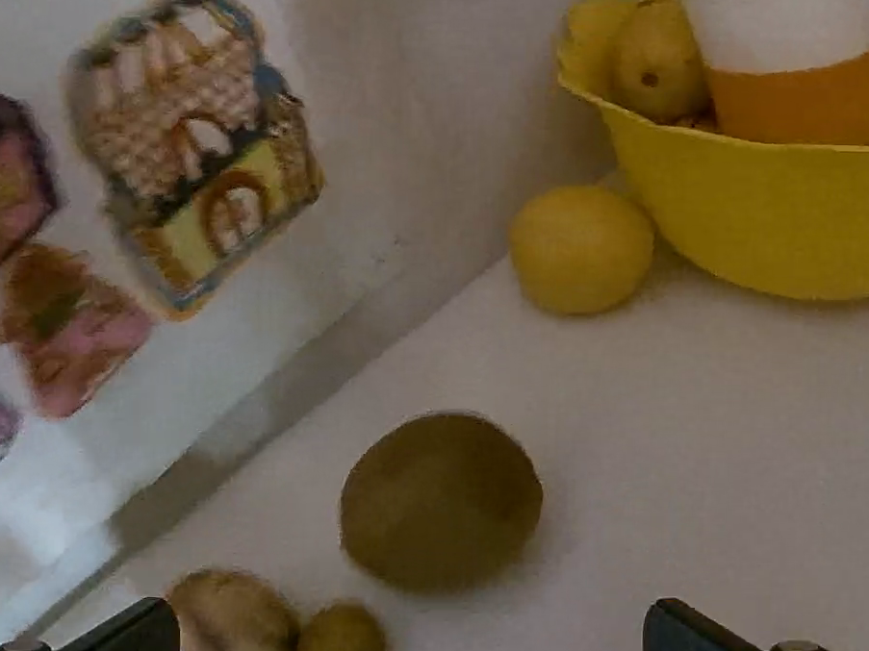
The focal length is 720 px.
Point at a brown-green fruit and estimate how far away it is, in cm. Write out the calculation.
Pixel: (442, 505)
Edge pixels: (355, 562), (522, 450)
Size in pixels = √((522 − 355)² + (562 − 450)²) = 201 px
Real size ≈ 6.4 cm
Depth = focal length × real size / size in pixels = 720 × 6.4 / 201 = 22.9 cm
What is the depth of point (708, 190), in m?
0.239
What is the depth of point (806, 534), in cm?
21.3
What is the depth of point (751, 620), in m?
0.201
